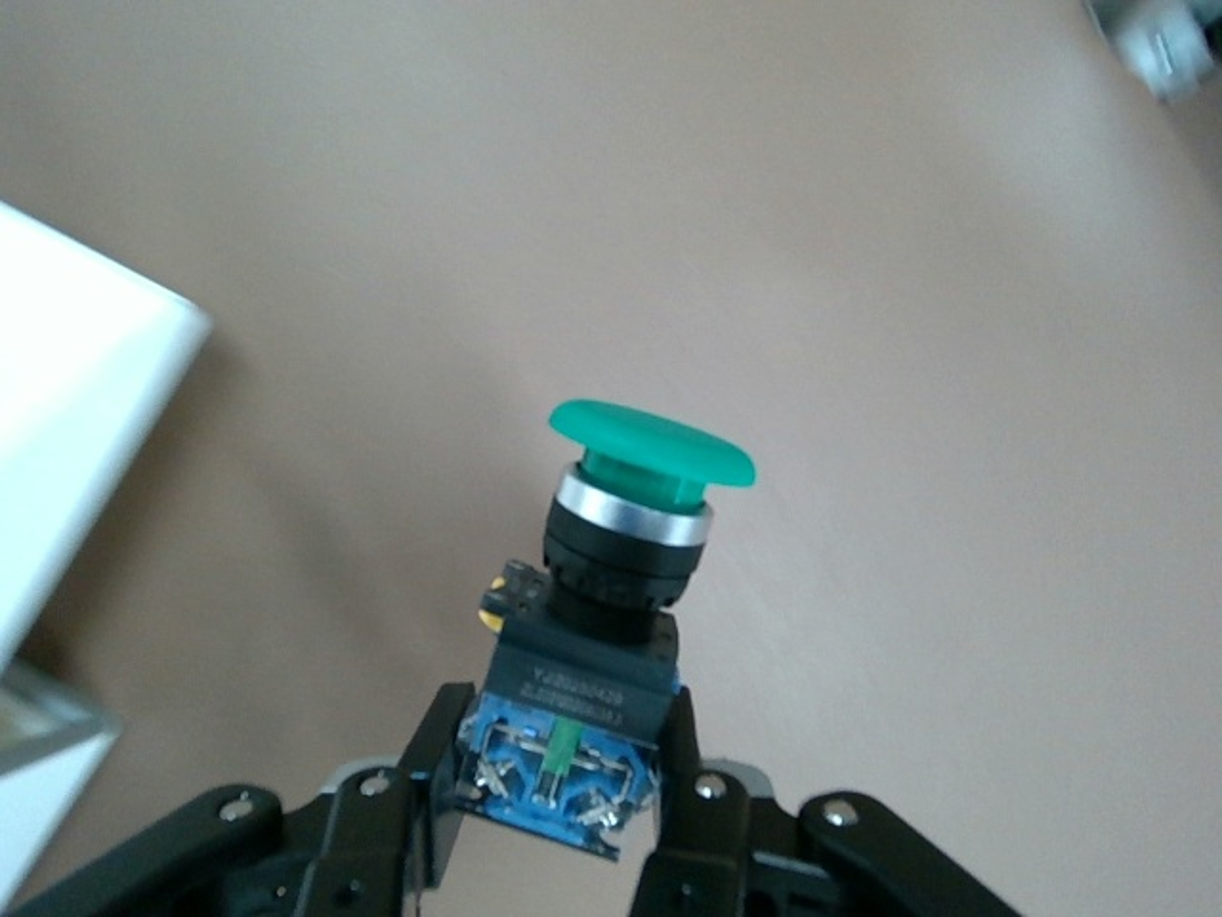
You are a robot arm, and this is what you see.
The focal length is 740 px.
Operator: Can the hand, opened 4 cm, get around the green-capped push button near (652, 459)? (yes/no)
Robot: yes
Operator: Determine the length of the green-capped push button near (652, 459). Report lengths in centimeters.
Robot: Maybe 3.3 cm.
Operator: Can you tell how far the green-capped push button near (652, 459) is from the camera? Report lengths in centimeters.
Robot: Somewhere near 12.5 cm.
